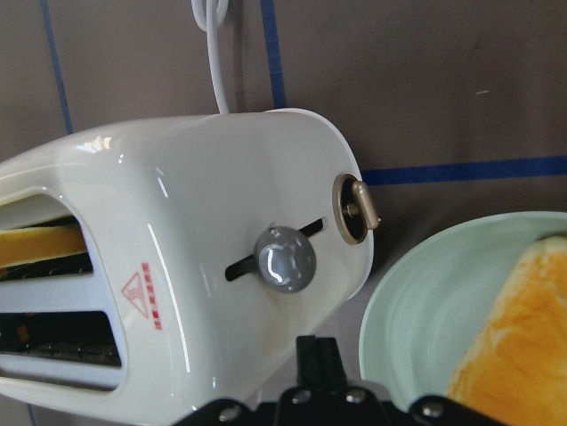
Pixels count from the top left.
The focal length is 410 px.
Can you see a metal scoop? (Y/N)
N.

